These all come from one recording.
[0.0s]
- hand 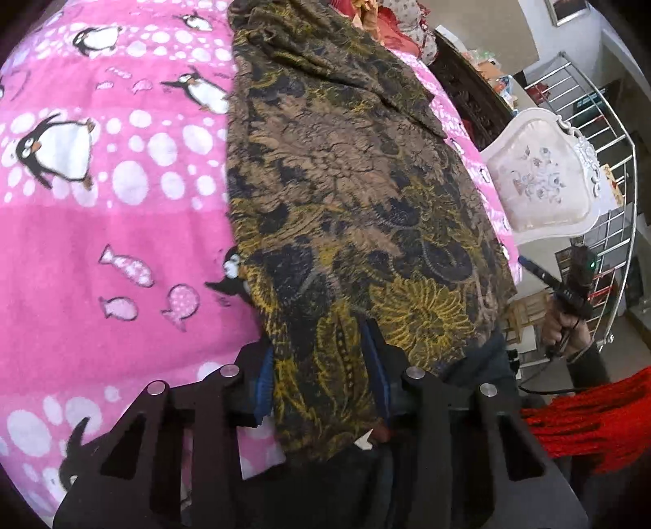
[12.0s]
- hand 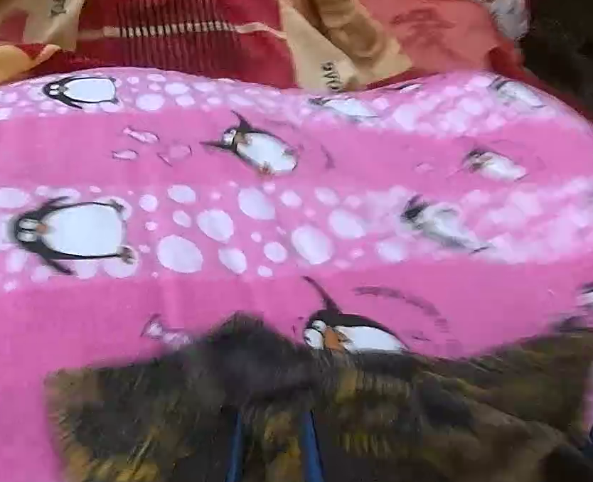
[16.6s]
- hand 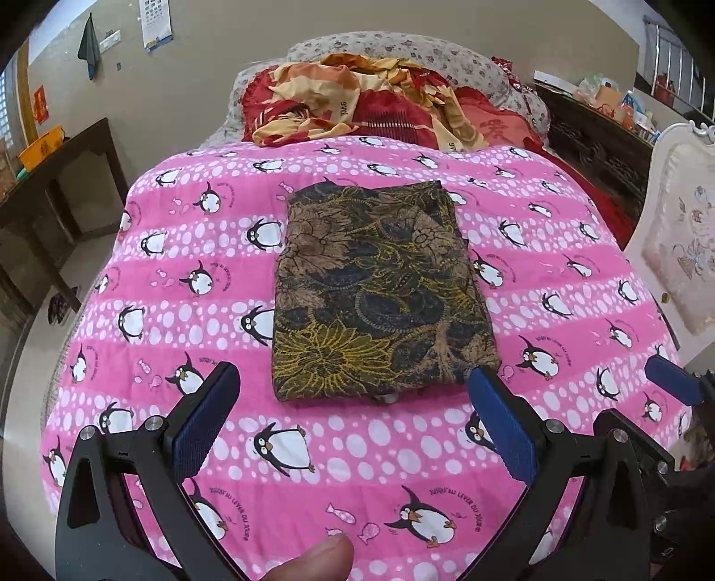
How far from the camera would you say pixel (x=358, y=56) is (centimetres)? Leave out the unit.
67.7
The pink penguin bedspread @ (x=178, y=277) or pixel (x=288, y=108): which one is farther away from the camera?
pixel (x=288, y=108)
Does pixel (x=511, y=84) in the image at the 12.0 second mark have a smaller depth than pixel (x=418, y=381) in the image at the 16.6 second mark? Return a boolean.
false
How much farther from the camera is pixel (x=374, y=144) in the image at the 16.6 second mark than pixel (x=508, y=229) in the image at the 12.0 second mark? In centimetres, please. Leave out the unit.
25.4
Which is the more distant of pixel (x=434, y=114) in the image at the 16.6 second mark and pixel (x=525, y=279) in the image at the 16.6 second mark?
pixel (x=434, y=114) in the image at the 16.6 second mark
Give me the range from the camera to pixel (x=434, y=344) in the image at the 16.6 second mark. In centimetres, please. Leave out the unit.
23.3
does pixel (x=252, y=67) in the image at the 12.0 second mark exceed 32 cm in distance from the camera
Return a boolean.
true
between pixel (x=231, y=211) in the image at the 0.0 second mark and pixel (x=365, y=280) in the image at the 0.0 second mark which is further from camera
pixel (x=365, y=280) in the image at the 0.0 second mark
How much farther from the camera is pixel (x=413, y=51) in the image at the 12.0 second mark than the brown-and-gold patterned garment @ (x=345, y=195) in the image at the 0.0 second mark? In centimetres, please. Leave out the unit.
46.4
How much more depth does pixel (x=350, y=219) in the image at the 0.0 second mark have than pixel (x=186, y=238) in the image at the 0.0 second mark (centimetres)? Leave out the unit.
6.9
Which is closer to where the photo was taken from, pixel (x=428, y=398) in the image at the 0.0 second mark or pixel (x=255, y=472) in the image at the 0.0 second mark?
pixel (x=428, y=398) in the image at the 0.0 second mark
